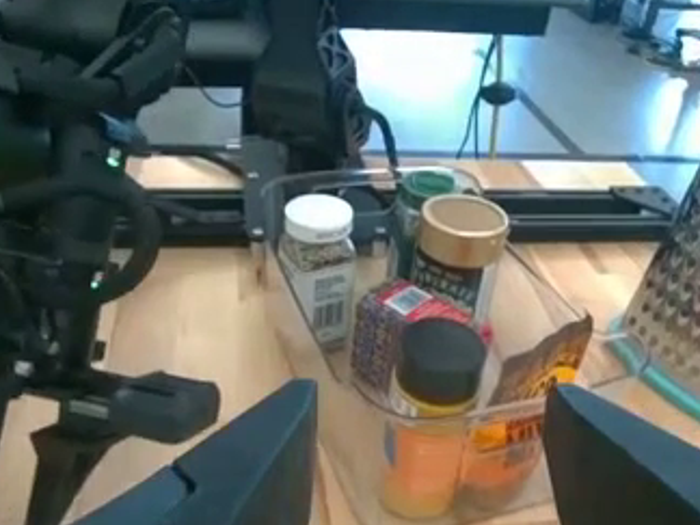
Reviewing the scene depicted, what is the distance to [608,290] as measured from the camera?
0.614m

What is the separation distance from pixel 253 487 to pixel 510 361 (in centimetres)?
27.8

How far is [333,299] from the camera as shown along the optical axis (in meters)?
0.483

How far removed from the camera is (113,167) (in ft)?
1.090

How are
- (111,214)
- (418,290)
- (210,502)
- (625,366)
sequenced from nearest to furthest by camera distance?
(210,502) < (111,214) < (418,290) < (625,366)

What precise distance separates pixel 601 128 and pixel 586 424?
11.560ft

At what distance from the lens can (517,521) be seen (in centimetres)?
40.1

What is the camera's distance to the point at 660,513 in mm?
69

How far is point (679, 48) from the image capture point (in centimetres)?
447.1

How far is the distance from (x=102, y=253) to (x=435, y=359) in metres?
0.165

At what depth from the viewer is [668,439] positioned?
0.081 metres

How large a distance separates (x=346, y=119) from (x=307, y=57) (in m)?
0.063

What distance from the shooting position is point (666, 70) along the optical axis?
421.5 centimetres

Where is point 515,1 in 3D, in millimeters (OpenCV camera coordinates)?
(230, -362, 973)

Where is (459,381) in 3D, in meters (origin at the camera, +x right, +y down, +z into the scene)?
(0.054, 0.058, 0.339)

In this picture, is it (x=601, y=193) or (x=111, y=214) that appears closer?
(x=111, y=214)

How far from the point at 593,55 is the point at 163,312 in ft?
14.285

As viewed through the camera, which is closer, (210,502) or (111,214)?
(210,502)

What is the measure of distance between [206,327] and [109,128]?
0.230m

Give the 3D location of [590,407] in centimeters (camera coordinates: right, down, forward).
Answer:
(3.2, 1.9, 9.1)

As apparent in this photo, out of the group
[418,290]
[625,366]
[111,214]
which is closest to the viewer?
[111,214]

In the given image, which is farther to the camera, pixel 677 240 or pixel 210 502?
pixel 677 240

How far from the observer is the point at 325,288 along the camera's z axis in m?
0.476
